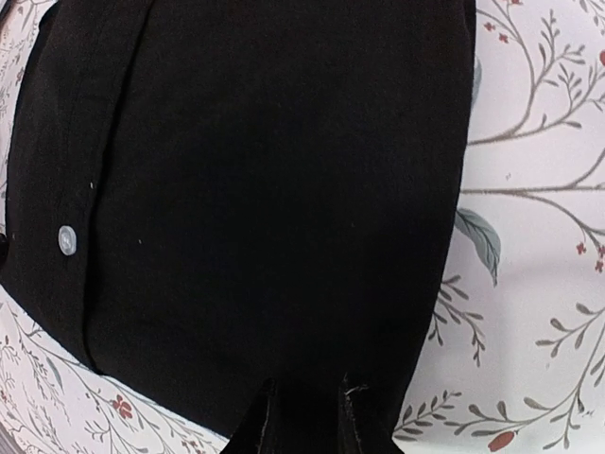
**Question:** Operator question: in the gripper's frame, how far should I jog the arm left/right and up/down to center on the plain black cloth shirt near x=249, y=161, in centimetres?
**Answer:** The gripper should go 2.0cm to the left and 6.1cm up.

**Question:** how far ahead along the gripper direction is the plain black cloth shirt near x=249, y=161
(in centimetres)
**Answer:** About 4.4cm, forward only.

